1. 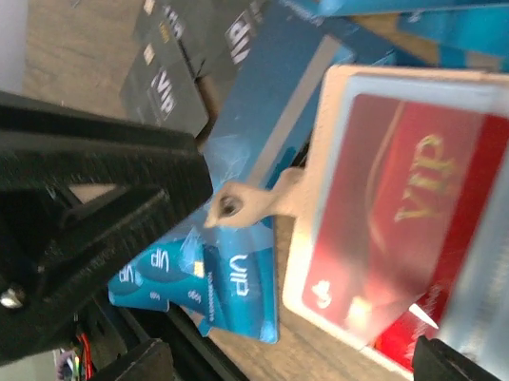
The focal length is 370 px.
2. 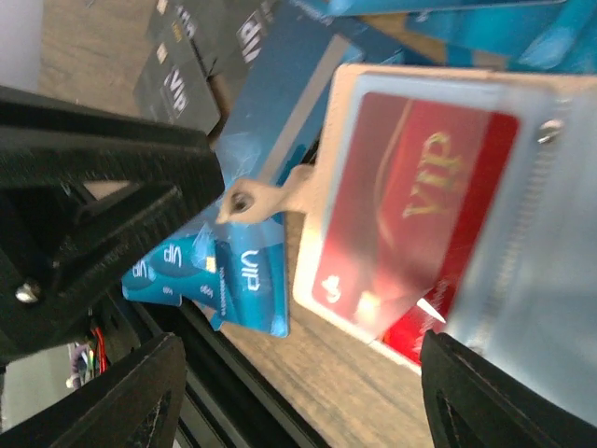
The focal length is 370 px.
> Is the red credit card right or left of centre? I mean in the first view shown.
Right
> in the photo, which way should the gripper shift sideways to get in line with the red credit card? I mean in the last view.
Right
